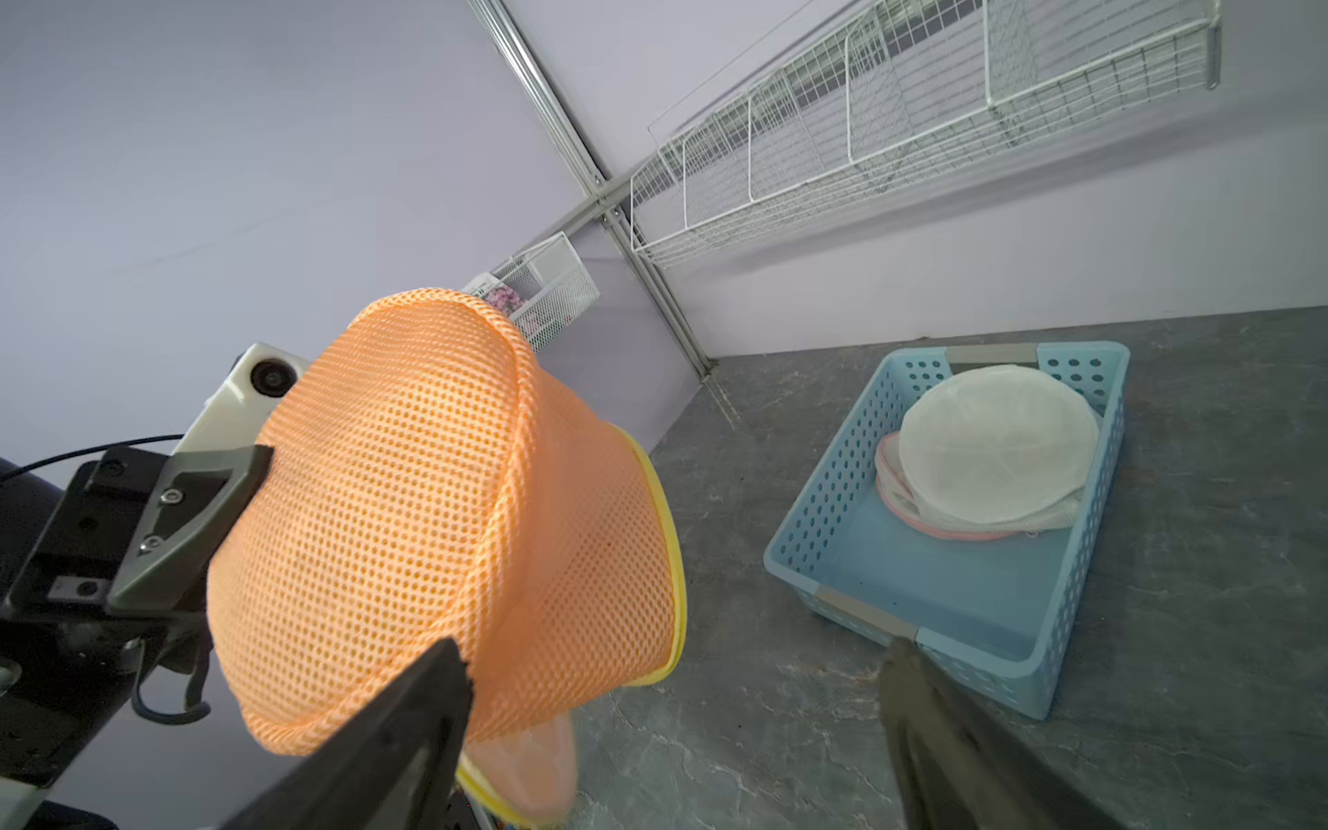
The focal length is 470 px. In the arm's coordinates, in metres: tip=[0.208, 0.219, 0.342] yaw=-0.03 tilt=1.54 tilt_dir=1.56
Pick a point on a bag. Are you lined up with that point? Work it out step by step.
Bag: pixel (430, 517)
Going straight down, the gripper lands: below the image
Error right in the image ≈ -0.070 m
Error up in the image ≈ 0.052 m
Image right, in the arm's axes = (cos(yaw), sin(yaw)) = (cos(-0.03), sin(-0.03)) = (1.000, -0.030)
Image up, in the arm's axes = (-sin(yaw), cos(yaw)) = (0.030, 1.000)
Move = error right * image right + error up * image up = -0.070 * (1.000, -0.030) + 0.052 * (0.030, 1.000) = (-0.068, 0.054) m
Target = tip + move = (0.208, 0.219) + (-0.068, 0.054) = (0.140, 0.273) m
Distance to move = sqrt((-0.068)^2 + 0.054^2) = 0.087 m
Lined up (within 0.02 m)? 0.087 >= 0.02, so no
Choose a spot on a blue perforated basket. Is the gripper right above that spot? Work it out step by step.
Blue perforated basket: pixel (826, 503)
Going straight down, the gripper lands: below the image
Error right in the image ≈ 0.021 m
Error up in the image ≈ 0.319 m
Image right, in the arm's axes = (cos(yaw), sin(yaw)) = (cos(-0.03), sin(-0.03)) = (1.000, -0.030)
Image up, in the arm's axes = (-sin(yaw), cos(yaw)) = (0.030, 1.000)
Move = error right * image right + error up * image up = 0.021 * (1.000, -0.030) + 0.319 * (0.030, 1.000) = (0.031, 0.318) m
Target = tip + move = (0.208, 0.219) + (0.031, 0.318) = (0.239, 0.537) m
Distance to move = sqrt(0.031^2 + 0.318^2) = 0.320 m
Lined up (within 0.02 m)? 0.320 >= 0.02, so no
